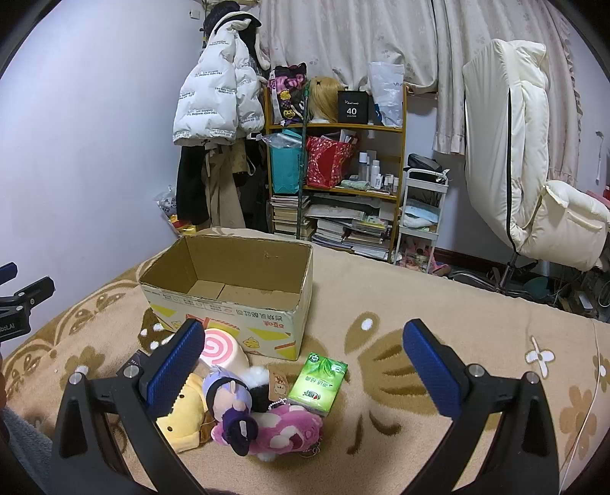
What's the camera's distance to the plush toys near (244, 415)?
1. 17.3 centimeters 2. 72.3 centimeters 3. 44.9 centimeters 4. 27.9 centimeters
1. 17.3 centimeters
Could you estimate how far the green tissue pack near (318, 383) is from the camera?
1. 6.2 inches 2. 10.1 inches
2. 10.1 inches
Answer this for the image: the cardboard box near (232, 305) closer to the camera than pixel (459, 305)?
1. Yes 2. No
1. Yes
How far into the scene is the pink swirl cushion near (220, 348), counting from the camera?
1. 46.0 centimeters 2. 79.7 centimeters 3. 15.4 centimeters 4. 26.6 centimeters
4. 26.6 centimeters
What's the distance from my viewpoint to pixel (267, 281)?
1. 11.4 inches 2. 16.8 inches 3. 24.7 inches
2. 16.8 inches
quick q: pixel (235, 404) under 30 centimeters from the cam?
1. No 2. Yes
2. Yes
